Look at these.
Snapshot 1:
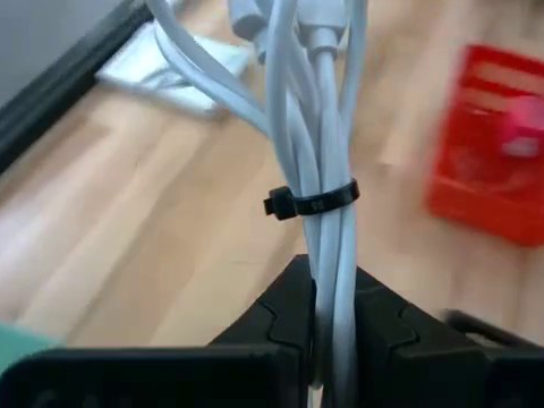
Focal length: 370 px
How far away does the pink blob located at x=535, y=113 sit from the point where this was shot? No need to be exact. Looking through the camera, the pink blob located at x=535, y=113 is about 11 in away.
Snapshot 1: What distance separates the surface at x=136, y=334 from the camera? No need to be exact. Seen from the camera, the surface at x=136, y=334 lies at a depth of 9 in.
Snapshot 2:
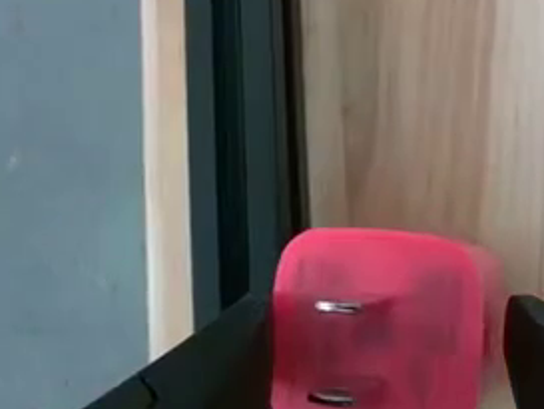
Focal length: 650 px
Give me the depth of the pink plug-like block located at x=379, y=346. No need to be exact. The distance between the camera and the pink plug-like block located at x=379, y=346 comes out to 4 in.
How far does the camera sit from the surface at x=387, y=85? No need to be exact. The surface at x=387, y=85 has a depth from the camera of 5 in.
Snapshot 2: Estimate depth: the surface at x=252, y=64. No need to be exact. Seen from the camera, the surface at x=252, y=64 lies at a depth of 5 in.
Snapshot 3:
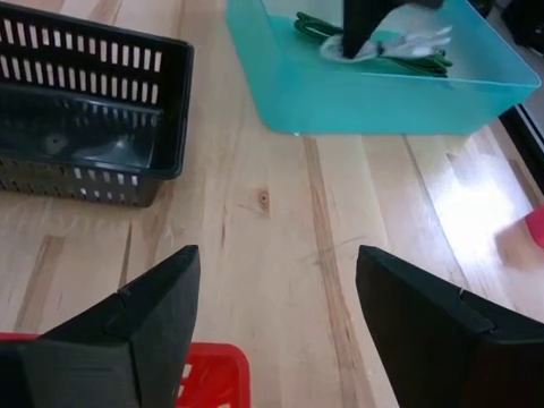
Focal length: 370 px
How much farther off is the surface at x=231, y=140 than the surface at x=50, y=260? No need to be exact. The camera's distance to the surface at x=231, y=140 is greater than its distance to the surface at x=50, y=260 by 3 in.
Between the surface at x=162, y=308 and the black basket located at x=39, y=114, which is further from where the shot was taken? Of the pair the black basket located at x=39, y=114 and the surface at x=162, y=308, the one farther out is the black basket located at x=39, y=114.
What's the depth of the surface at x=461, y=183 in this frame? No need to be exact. Along the camera's viewing axis, the surface at x=461, y=183 is 13 in out.
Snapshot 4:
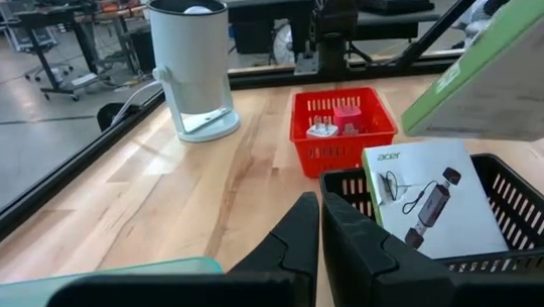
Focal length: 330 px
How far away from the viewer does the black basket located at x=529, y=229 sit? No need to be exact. As far as I can tell, the black basket located at x=529, y=229 is 9 in from the camera.
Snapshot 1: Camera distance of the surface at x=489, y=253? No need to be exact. The surface at x=489, y=253 has a depth from the camera of 10 in.
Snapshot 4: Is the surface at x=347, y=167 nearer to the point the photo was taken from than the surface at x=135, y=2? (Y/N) Y
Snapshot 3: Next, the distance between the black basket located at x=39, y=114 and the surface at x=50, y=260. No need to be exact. The 3D distance between the black basket located at x=39, y=114 and the surface at x=50, y=260 comes to 4 in.
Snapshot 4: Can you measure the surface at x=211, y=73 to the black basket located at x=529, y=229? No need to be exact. In the real scene, the surface at x=211, y=73 and the black basket located at x=529, y=229 are separated by 16 in, point to point.
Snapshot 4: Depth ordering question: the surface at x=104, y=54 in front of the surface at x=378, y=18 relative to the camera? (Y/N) N
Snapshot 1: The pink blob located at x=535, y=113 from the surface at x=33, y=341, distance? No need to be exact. Straight-line distance, the pink blob located at x=535, y=113 to the surface at x=33, y=341: 15 in.
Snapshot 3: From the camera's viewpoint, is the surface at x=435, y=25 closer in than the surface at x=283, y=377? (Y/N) N
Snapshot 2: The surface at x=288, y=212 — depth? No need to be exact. Looking through the camera, the surface at x=288, y=212 is about 5 in away.
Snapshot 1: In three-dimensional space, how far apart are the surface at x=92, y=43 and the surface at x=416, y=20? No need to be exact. The Euclidean distance from the surface at x=92, y=43 to the surface at x=416, y=20 measures 13 in.
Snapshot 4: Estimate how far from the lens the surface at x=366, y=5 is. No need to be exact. The surface at x=366, y=5 is at a depth of 39 in.
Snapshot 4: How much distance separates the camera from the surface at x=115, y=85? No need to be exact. The surface at x=115, y=85 is at a depth of 149 in.
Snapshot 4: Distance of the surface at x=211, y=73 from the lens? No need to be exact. The picture puts the surface at x=211, y=73 at a depth of 18 in.
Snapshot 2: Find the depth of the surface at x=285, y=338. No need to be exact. The z-distance from the camera to the surface at x=285, y=338 is 4 in.
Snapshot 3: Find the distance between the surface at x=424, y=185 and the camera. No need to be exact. The surface at x=424, y=185 sits 12 in from the camera.
